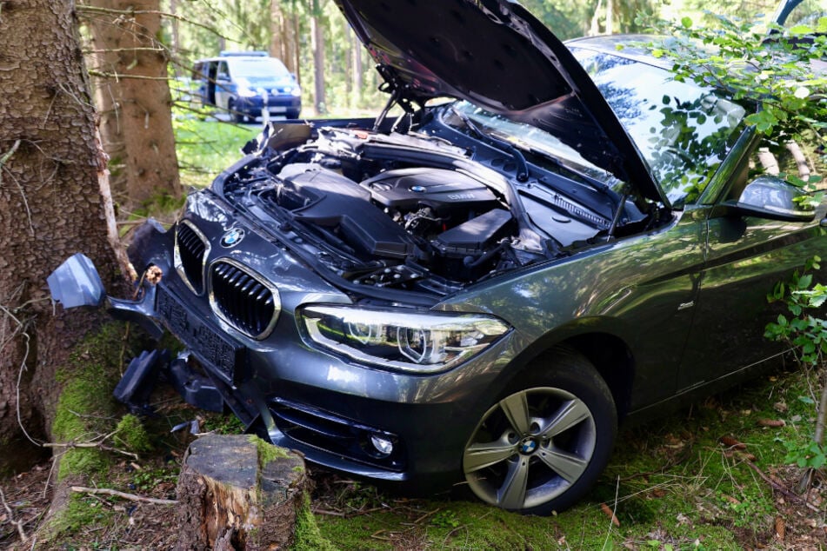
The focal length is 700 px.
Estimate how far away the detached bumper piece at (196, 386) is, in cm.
308.6
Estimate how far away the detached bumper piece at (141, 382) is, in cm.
335.9
